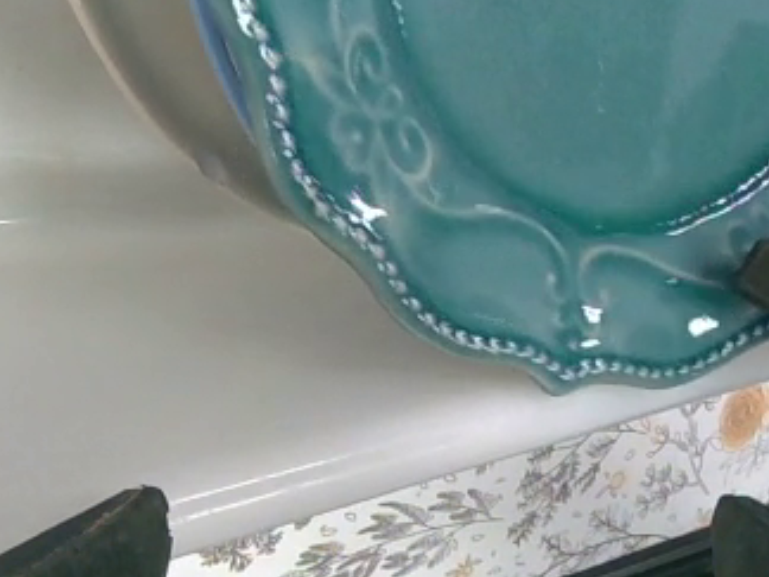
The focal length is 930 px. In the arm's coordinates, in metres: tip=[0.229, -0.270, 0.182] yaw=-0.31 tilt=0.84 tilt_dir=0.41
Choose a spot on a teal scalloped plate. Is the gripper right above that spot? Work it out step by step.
Teal scalloped plate: at (556, 62)
Going straight down, the gripper lands at: (298, 434)
Offset right in the image ≈ 0.068 m
Offset up in the image ≈ 0.067 m
Image right, in the arm's axes = (cos(yaw), sin(yaw)) = (cos(-0.31), sin(-0.31)) = (0.952, -0.305)
Image up, in the arm's axes = (-sin(yaw), cos(yaw)) = (0.305, 0.952)
Move = offset right × image right + offset up × image up = 0.068 × (0.952, -0.305) + 0.067 × (0.305, 0.952) = (0.085, 0.043) m
Target = tip + move = (0.229, -0.270) + (0.085, 0.043) = (0.314, -0.227) m
Length of the move = √(0.085² + 0.043²) = 0.095 m
Lined up (within 0.02 m)? 0.095 ≥ 0.02, so no
